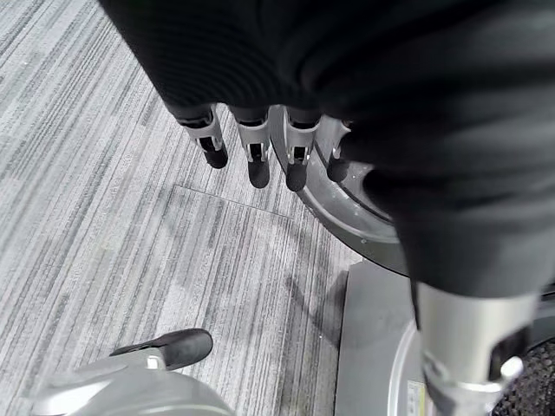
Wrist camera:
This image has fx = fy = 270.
[request] What's the camera's distance to the spot at (49, 66)? A rough figure will do. Write numbers in words.
[reply] Five hundred ninety-three millimetres
[request] Estimate the distance from the camera to the spot at (46, 151). A rough figure will do. Write numbers in words.
[reply] Five hundred forty-five millimetres
[request] How far off is the spot at (127, 175) from whoever took this picture? A rough figure will do. Write numbers in words.
[reply] Five hundred eighty-two millimetres
[request] Find the depth of the spot at (79, 301). A rough figure will do. Write numbers in words.
[reply] Four hundred ninety-five millimetres
